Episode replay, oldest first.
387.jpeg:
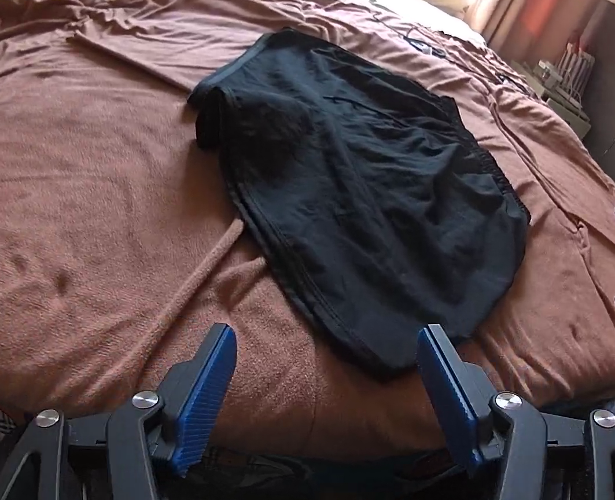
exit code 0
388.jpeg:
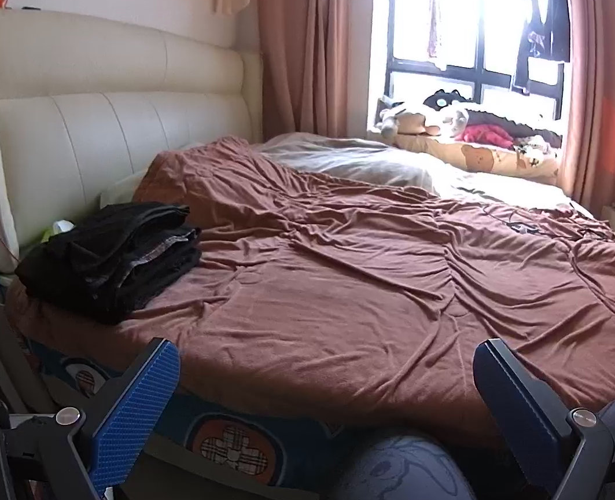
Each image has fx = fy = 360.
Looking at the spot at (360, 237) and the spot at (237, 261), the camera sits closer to the spot at (237, 261).
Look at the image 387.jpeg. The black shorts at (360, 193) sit 254 millimeters from the camera.
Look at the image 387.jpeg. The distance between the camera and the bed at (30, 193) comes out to 187 millimeters.
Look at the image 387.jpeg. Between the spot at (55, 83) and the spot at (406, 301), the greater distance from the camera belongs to the spot at (55, 83).
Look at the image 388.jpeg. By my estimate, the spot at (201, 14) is 1380 millimeters from the camera.
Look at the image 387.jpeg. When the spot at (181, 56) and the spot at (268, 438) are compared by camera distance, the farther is the spot at (181, 56).
